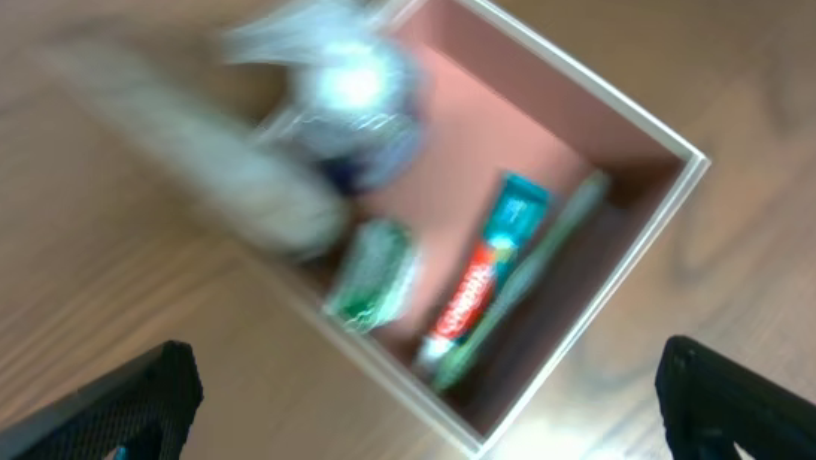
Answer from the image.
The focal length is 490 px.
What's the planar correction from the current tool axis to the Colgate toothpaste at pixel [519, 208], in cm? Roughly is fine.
Move the gripper 7 cm right and 8 cm down.
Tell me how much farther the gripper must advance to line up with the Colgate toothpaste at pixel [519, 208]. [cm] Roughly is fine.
Close to 21 cm.
